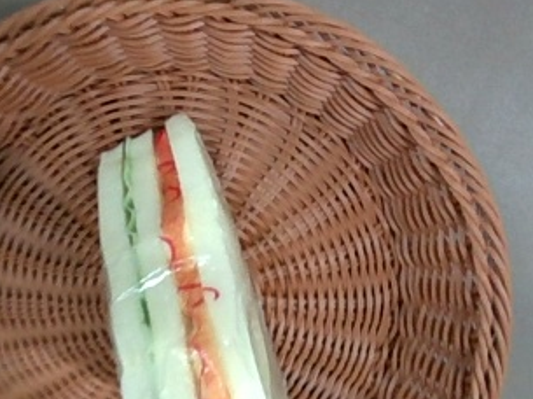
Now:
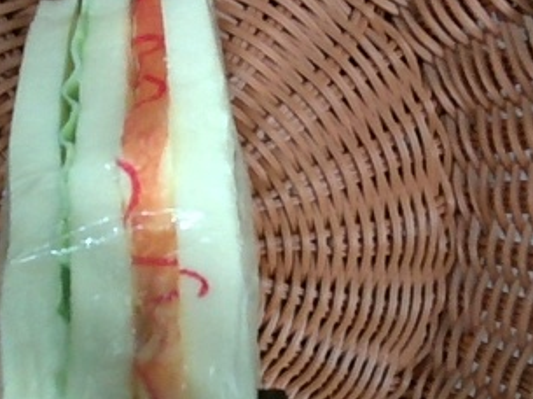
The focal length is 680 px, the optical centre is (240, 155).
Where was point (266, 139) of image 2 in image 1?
[251, 208]
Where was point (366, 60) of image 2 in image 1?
[306, 146]
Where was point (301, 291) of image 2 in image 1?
[295, 301]
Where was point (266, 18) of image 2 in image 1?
[238, 133]
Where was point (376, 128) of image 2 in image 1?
[323, 187]
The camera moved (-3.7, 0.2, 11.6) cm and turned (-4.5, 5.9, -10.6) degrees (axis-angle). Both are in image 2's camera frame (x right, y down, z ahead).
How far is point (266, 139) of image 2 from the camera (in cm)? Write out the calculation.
In image 1: (251, 208)
Lens distortion: small
With the camera's turn undone = (251, 208) rotated by (4.5, -5.9, 10.6) degrees = (176, 149)
Parallax in x = 176 - 266 = -90 px
Pixels from centre = 176 - 240 = -64 px
Depth = (focal length × move right - pixels from centre × move ahead) / parallax = (680 × (-3.7) - (-64) × 11.6) / (-90) = (-2516 - (-742.4)) / (-90) = -1773.6 / (-90) = 19.7 cm
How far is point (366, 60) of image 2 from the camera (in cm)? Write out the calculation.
In image 1: (306, 146)
Lens distortion: small
With the camera's turn undone = (306, 146) rotated by (4.5, -5.9, 10.6) degrees = (242, 99)
Parallax in x = 242 - 366 = -124 px
Pixels from centre = 242 - 240 = 2 px
Depth = (focal length × move right - pixels from centre × move ahead) / parallax = (680 × (-3.7) - 2 × 11.6) / (-124) = (-2516 - 23.2) / (-124) = -2539.2 / (-124) = 20.5 cm
